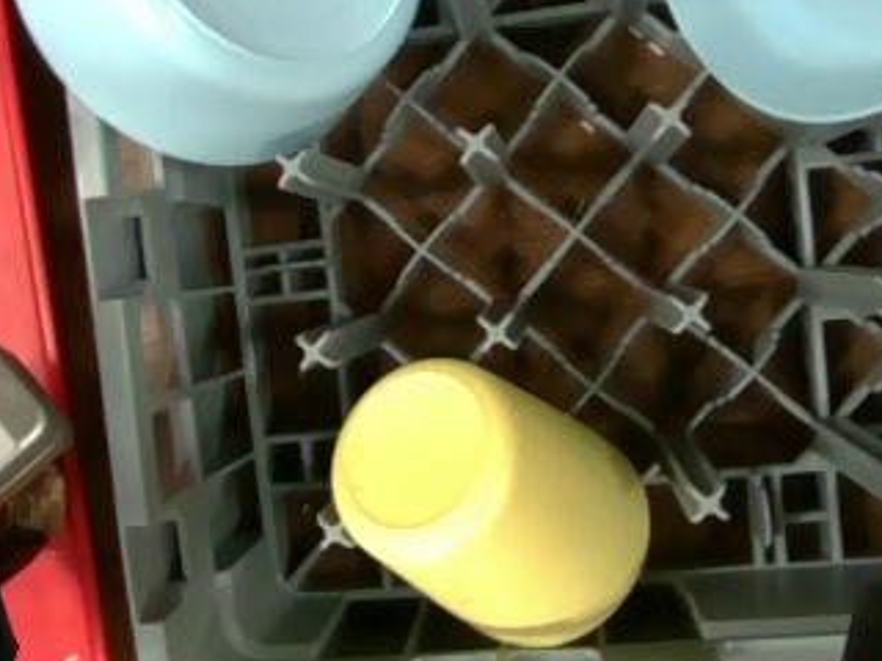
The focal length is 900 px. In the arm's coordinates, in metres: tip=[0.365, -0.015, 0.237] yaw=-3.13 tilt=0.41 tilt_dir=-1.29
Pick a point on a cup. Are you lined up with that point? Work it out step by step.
Cup: at (489, 497)
Spot straight below the gripper: (485, 408)
Offset right in the image: about 0.002 m
Offset up in the image: about -0.021 m
Image right, in the arm's axes = (cos(yaw), sin(yaw)) = (cos(-3.13), sin(-3.13)) = (-1.000, -0.012)
Image up, in the arm's axes = (-sin(yaw), cos(yaw)) = (0.012, -1.000)
Move = offset right * image right + offset up * image up = 0.002 * (-1.000, -0.012) + (-0.021) * (0.012, -1.000) = (-0.002, 0.021) m
New position = tip + move = (0.365, -0.015) + (-0.002, 0.021) = (0.363, 0.006) m
Length of the move = sqrt((-0.002)^2 + 0.021^2) = 0.021 m
Lined up (within 0.02 m)? 0.021 >= 0.02, so no
